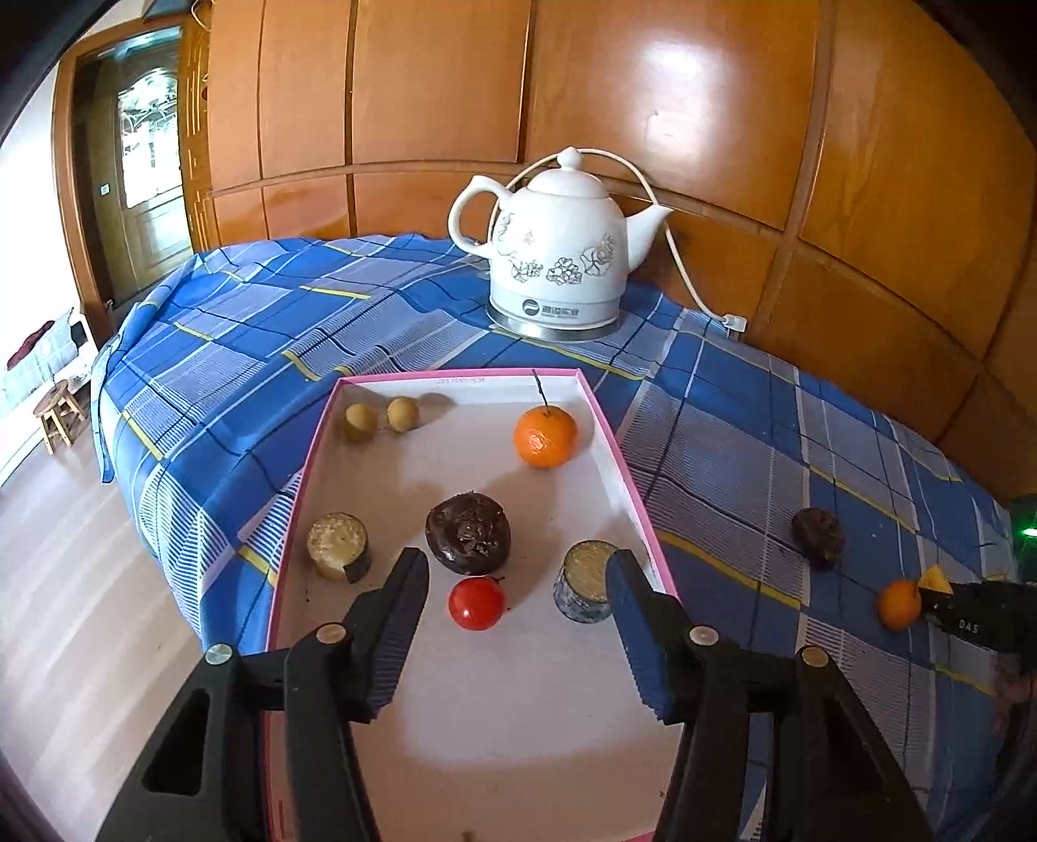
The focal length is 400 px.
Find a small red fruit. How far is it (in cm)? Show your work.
Position in the image: (477, 604)
Edges: (447, 604), (505, 604)
Apparent size = 505 - 447 = 58 px
True size ≈ 2.7 cm
Depth = focal length × true size / apparent size = 400 × 2.7 / 58 = 18.6 cm
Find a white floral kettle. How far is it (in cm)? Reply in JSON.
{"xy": [558, 260], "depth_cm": 34.0}
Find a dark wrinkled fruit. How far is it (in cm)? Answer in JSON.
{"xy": [468, 533], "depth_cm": 19.5}
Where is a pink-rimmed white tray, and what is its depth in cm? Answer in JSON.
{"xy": [518, 712], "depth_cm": 15.3}
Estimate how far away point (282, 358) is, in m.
0.324
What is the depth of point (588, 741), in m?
0.143
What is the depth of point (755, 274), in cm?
41.9
